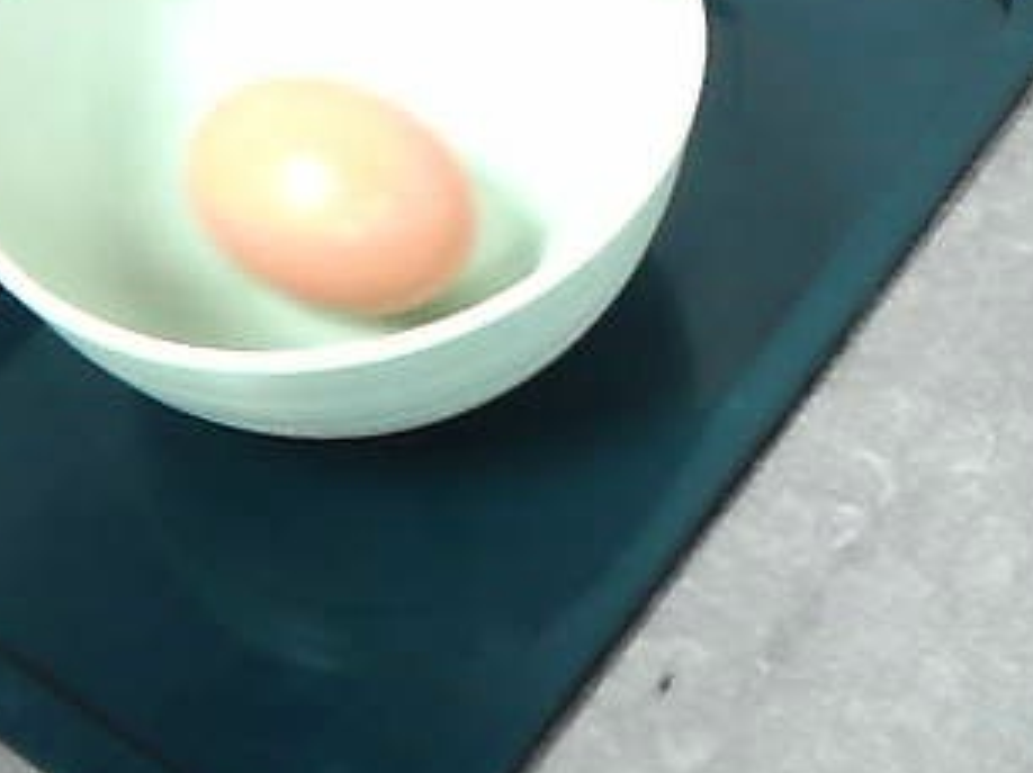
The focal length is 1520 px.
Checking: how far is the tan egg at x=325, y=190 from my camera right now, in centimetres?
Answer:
Approximately 27.5cm.
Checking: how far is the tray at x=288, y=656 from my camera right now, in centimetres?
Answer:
Approximately 27.6cm.
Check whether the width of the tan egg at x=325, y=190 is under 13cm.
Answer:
yes
